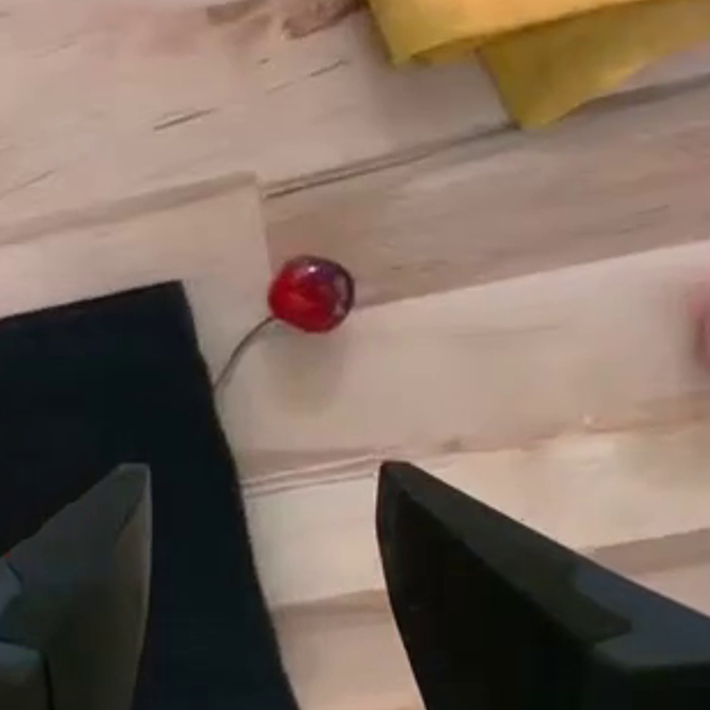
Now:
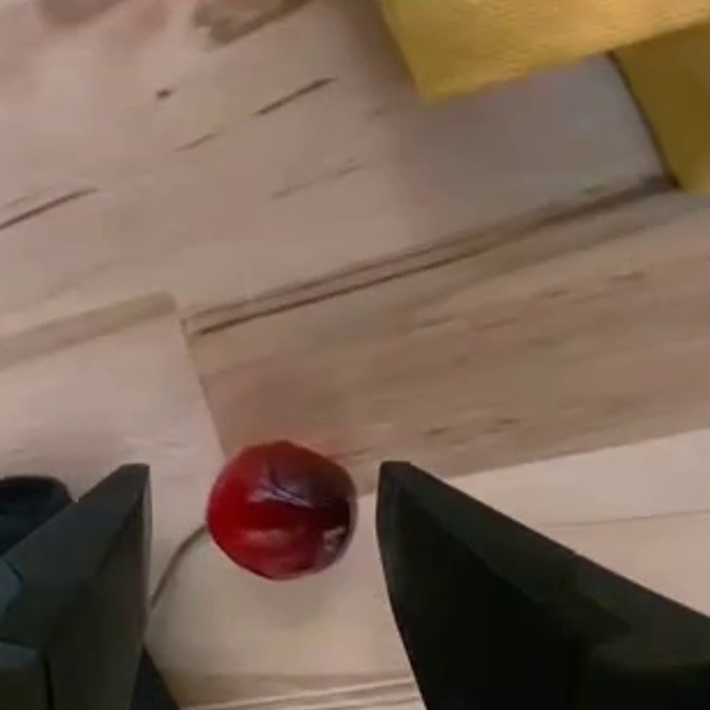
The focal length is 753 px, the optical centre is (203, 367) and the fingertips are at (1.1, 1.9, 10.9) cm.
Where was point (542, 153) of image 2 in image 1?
[451, 106]
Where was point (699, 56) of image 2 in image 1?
[522, 56]
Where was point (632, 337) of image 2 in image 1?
[500, 213]
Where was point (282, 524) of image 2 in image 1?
[316, 295]
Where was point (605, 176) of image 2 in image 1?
[482, 119]
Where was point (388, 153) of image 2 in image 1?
[375, 101]
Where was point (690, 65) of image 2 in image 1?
[519, 61]
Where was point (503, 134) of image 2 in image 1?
[432, 96]
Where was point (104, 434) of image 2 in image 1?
[205, 260]
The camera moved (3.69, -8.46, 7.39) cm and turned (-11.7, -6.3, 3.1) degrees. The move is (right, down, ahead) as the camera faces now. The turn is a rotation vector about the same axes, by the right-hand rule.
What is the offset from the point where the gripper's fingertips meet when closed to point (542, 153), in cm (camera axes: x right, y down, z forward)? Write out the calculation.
Same point in image 1: (451, 106)
Lens distortion: small
Corrected for the turn = (451, 106) rotated by (11.7, 6.3, -3.1) degrees = (557, -118)
Shift in y = -118 − 153 = -271 px
Pixels from centre = -118 − 367 = -485 px
Depth = (focal length × move down − pixels from centre × move ahead) ÷ shift = (753 × (-8.46) − (-485) × 7.39) ÷ (-271) = (-6370.38 − (-3584.15)) ÷ (-271) = -2786.23 ÷ (-271) = 10.3 cm
Right of the camera = (x − centre x) × depth ÷ focal length = (542 − 203) × 10.3 ÷ 753 = 4.6 cm
Down from the camera = (y − centre y) × depth ÷ focal length = (153 − 367) × 10.3 ÷ 753 = -2.9 cm
From the fingertips = (right, down, depth) − fingertips = (4.6, -2.9, 10.3) − (1.1, 1.9, 10.9) = (3.5, -4.8, -0.6) cm
Between the fingers? no
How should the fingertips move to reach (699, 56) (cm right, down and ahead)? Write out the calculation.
Same point in image 1: (522, 56)
Lens distortion: small
Corrected for the turn = (522, 56) rotated by (11.7, 6.3, -3.1) degrees = (647, -193)
Shift in y = -193 − 56 = -249 px
Pixels from centre = -193 − 367 = -560 px
Depth = (focal length × move down − pixels from centre × move ahead) ÷ shift = (753 × (-8.46) − (-560) × 7.39) ÷ (-249) = (-6370.38 − (-4138.4)) ÷ (-249) = -2231.98 ÷ (-249) = 9.0 cm
Right of the camera = (x − centre x) × depth ÷ focal length = (699 − 203) × 9.0 ÷ 753 = 5.9 cm
Down from the camera = (y − centre y) × depth ÷ focal length = (56 − 367) × 9.0 ÷ 753 = -3.7 cm
From the fingertips = (right, down, depth) − fingertips = (5.9, -3.7, 9.0) − (1.1, 1.9, 10.9) = (4.8, -5.6, -1.9) cm
Between the fingers? no
